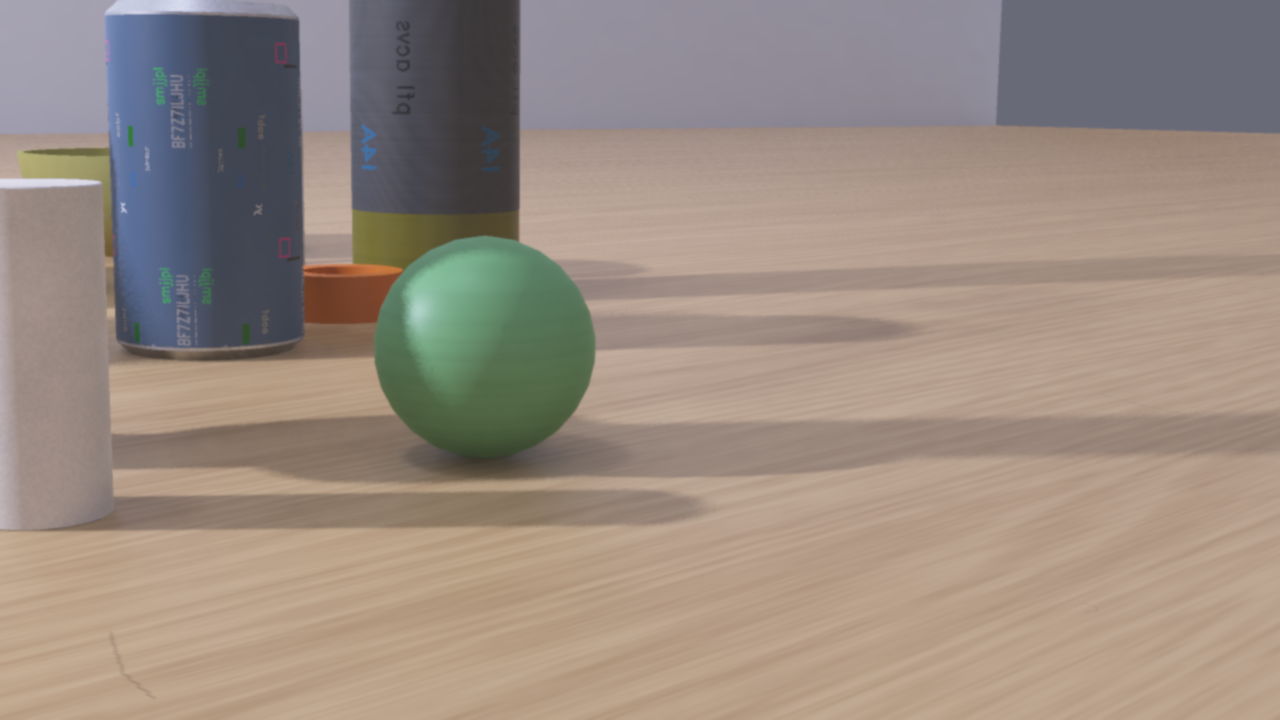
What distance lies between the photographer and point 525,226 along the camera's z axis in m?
1.164

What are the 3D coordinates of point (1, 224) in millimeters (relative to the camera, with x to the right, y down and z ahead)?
(-131, -28, 345)

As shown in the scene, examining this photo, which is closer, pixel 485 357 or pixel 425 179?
pixel 485 357

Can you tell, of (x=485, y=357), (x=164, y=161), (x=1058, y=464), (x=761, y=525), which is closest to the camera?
(x=761, y=525)

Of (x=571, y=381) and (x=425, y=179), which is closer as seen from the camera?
(x=571, y=381)

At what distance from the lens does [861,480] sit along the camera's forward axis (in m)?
0.414

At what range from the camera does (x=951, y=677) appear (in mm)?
275

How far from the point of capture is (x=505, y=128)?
740 millimetres

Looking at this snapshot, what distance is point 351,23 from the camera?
736 mm

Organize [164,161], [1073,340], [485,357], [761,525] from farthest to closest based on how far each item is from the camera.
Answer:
1. [1073,340]
2. [164,161]
3. [485,357]
4. [761,525]

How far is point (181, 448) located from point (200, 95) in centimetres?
16.7

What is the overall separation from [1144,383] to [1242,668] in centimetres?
29.1

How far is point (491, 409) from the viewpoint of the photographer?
407 millimetres

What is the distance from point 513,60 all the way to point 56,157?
28.3 cm

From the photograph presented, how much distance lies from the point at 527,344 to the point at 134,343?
229mm

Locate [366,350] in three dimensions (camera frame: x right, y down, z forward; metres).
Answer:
(-0.099, -0.003, 0.606)

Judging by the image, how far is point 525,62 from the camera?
12.880 feet

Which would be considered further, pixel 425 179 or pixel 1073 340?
pixel 425 179

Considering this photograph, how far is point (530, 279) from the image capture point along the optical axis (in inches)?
16.21

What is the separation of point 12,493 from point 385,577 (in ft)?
0.291

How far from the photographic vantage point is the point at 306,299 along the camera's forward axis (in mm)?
673

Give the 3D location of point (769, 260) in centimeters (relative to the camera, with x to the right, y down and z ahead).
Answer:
(7.4, -5.7, 95.3)

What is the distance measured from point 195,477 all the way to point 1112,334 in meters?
0.403
